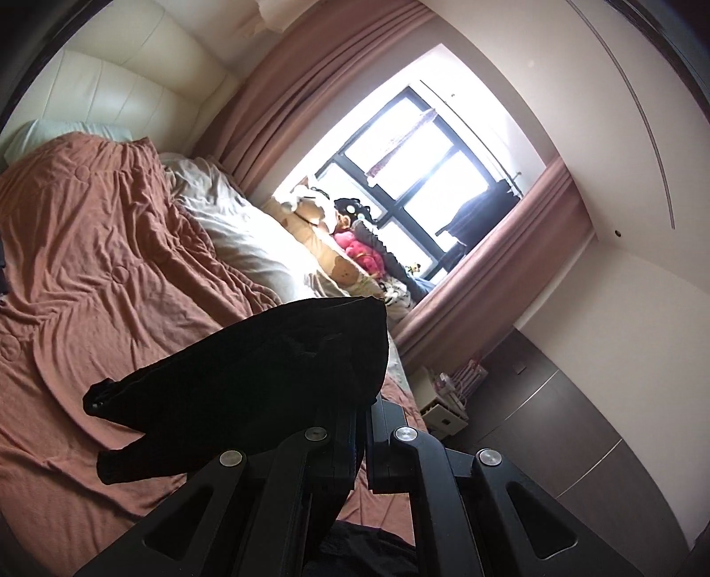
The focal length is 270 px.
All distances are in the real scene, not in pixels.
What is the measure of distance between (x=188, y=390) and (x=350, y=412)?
8.8 centimetres

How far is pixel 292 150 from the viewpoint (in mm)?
1313

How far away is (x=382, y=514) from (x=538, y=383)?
4.680 ft

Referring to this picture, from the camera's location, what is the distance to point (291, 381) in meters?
0.112

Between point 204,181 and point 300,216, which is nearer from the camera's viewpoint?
point 204,181

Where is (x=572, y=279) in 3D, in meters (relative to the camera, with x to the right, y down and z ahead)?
(1.662, -0.216, 1.616)

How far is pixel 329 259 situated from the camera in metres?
1.606

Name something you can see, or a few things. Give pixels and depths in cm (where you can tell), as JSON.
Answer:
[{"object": "cream headboard", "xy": [111, 89]}, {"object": "pants", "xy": [266, 369], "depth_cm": 11.4}, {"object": "window", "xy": [422, 178]}]

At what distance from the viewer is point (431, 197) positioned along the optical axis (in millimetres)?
2202

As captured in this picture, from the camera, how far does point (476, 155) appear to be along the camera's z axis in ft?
6.639

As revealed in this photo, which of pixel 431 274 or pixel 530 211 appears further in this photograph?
pixel 431 274

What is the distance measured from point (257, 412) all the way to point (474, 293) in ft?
5.646

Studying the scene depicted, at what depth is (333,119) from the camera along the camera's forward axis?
125.9 cm

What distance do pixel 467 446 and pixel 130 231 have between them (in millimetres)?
2022

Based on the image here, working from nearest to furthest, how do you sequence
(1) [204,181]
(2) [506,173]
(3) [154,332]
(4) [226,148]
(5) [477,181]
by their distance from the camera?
1. (3) [154,332]
2. (1) [204,181]
3. (4) [226,148]
4. (2) [506,173]
5. (5) [477,181]

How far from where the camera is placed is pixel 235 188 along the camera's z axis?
4.075 feet

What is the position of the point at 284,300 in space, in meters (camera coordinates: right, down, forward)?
(-0.254, -0.025, 0.945)

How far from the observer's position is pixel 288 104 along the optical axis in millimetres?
1136
